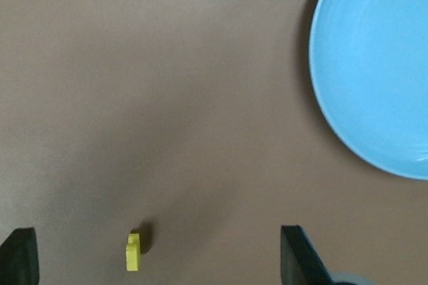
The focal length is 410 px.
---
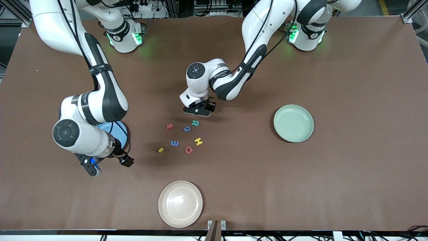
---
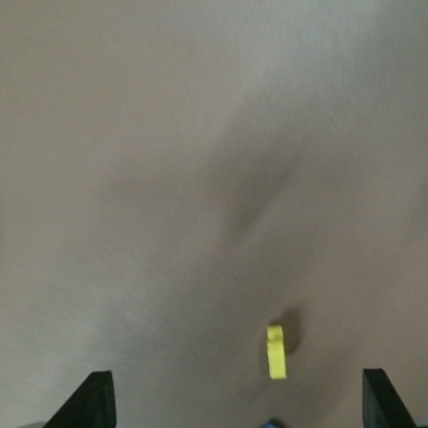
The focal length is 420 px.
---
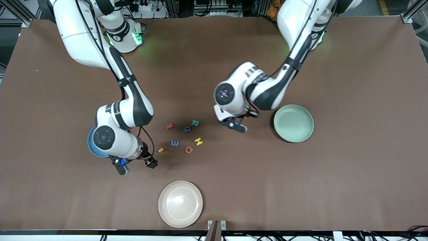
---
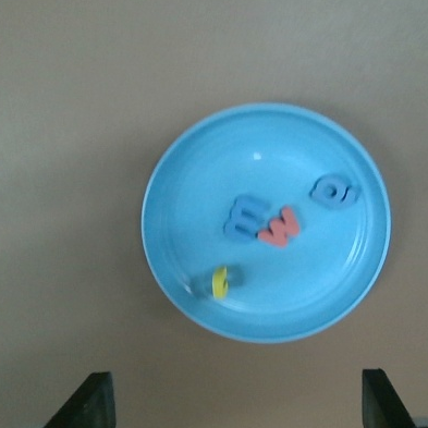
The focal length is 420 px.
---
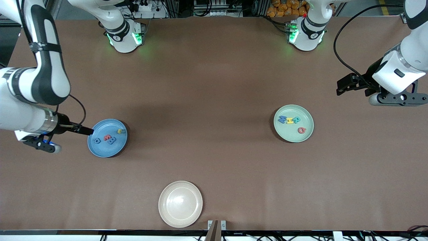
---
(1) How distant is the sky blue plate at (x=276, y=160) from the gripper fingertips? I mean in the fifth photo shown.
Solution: 20.9 cm
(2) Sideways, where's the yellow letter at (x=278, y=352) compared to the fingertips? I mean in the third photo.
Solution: right: 1.7 cm
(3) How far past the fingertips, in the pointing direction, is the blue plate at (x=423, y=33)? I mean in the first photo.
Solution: 15.1 cm
